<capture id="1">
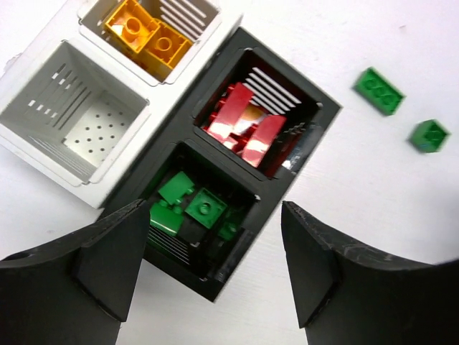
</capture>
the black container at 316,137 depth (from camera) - 9.0 inches.
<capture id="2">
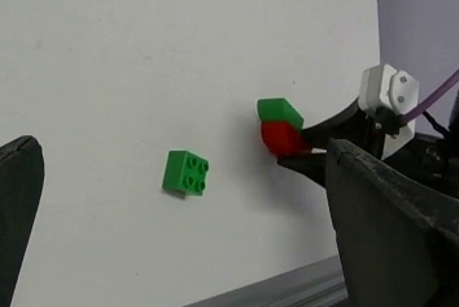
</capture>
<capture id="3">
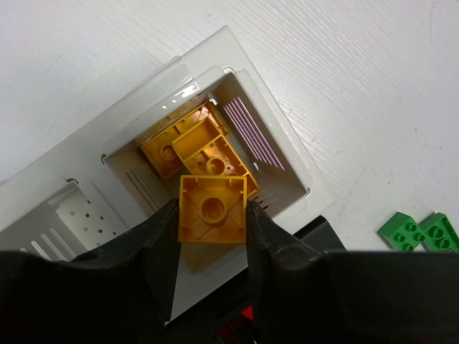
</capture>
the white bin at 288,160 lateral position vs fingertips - Right by 1.5 inches.
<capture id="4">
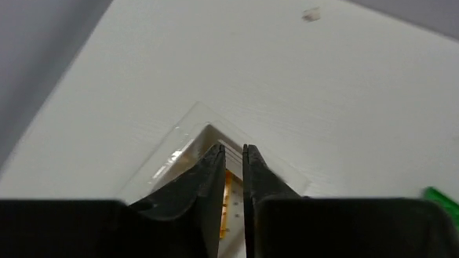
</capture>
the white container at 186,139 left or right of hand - Left.
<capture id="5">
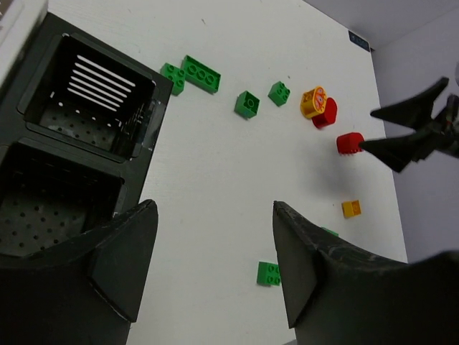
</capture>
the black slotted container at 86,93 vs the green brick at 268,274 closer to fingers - The black slotted container.
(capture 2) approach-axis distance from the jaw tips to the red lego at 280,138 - 8.6 inches.
